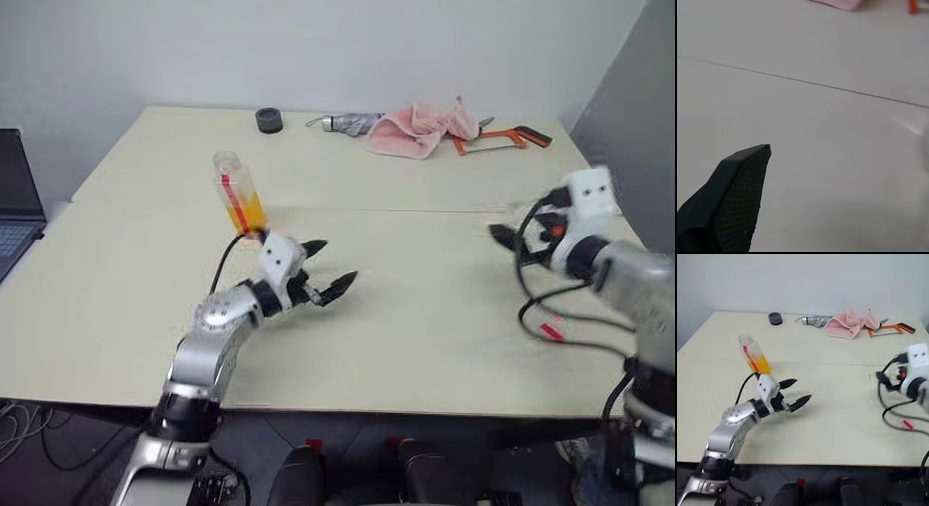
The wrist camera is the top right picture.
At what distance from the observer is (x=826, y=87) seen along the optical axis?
1.030ft

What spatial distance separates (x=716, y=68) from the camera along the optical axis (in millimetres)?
352

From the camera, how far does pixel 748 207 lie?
0.264ft

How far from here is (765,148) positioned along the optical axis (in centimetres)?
10.2

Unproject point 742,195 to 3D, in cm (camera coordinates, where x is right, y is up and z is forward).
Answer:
(-1.8, -2.1, 7.5)

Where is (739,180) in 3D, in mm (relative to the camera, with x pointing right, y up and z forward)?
(-18, -16, 74)

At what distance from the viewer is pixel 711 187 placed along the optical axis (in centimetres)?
6.9

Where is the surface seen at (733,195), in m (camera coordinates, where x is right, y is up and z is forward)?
(-0.019, -0.019, 0.069)

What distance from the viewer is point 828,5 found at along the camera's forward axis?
43.4cm

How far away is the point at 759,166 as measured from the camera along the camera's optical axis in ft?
0.306

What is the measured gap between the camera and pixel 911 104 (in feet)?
0.925

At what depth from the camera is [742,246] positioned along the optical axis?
2.93 inches
